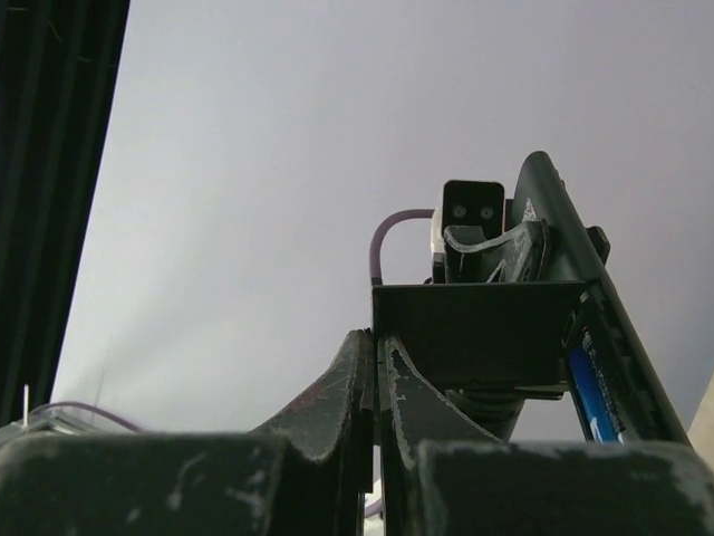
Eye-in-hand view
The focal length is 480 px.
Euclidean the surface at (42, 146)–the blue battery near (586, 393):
2180 mm
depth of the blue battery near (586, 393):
133 mm
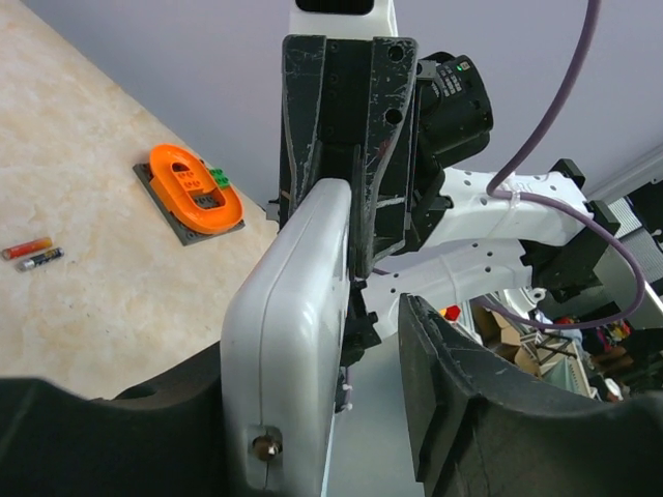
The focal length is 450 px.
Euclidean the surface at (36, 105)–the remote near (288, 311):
610 mm
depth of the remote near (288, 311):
78 mm
